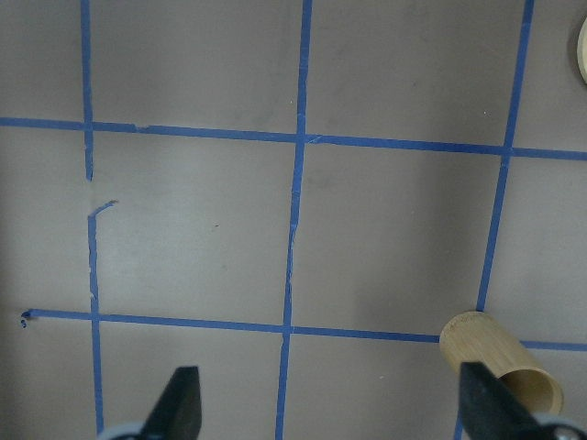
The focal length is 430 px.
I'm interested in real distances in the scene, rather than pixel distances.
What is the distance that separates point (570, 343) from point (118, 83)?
632 millimetres

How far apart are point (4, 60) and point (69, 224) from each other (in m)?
0.196

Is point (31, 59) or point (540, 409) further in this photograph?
point (31, 59)

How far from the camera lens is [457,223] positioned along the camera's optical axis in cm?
50.7

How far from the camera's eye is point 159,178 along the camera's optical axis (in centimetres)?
50.2

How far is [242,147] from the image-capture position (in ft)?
1.615

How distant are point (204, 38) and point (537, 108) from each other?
1.236 feet

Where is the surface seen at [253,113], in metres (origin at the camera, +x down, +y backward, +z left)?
(-0.121, -0.484, 0.047)

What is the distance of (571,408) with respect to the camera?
1.831 feet

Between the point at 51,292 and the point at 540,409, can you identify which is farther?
the point at 51,292

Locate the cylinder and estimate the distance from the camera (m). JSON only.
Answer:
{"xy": [500, 366], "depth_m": 0.416}

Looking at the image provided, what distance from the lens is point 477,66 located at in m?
0.468

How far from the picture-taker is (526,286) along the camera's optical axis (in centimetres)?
52.3

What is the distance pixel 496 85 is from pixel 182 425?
0.480 metres

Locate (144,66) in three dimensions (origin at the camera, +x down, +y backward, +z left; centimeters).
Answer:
(-17.1, -47.5, 16.8)

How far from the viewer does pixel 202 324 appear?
1.781 ft

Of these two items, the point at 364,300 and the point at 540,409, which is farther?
the point at 364,300

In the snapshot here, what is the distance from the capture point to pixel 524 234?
20.02 inches
